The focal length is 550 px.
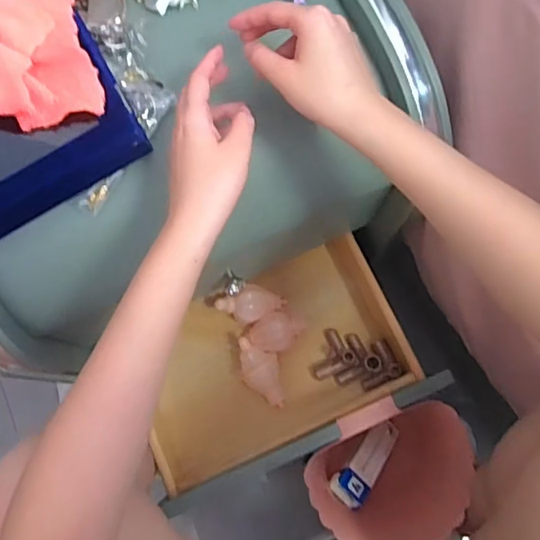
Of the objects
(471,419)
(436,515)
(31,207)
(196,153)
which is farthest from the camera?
(471,419)

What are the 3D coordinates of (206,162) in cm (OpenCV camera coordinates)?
(-4.2, -7.1, 36.2)

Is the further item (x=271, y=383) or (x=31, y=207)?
(x=271, y=383)

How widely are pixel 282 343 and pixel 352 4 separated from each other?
409 mm

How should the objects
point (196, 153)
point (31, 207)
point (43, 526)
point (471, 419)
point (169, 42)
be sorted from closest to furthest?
point (43, 526)
point (196, 153)
point (31, 207)
point (169, 42)
point (471, 419)

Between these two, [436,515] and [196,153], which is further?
[436,515]

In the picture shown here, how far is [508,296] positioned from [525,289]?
1.1 cm

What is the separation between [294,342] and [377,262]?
0.17 meters

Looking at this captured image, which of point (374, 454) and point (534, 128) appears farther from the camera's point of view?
point (374, 454)

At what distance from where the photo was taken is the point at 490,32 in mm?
439

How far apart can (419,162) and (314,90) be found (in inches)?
3.42

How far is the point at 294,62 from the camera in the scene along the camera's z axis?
1.224 ft

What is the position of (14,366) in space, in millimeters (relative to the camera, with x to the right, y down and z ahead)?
(-229, 86, 494)

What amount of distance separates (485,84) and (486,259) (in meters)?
0.20

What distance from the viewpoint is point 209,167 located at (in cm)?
36.1

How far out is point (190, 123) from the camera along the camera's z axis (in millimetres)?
368

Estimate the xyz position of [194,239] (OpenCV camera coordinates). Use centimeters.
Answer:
(-4.8, -2.0, 35.3)

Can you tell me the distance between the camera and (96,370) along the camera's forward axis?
1.120 ft

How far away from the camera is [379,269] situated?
2.600 feet

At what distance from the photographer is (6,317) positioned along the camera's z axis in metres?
0.47

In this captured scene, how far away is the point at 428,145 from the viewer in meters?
0.34

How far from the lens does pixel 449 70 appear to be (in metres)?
0.50

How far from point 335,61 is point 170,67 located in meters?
0.17
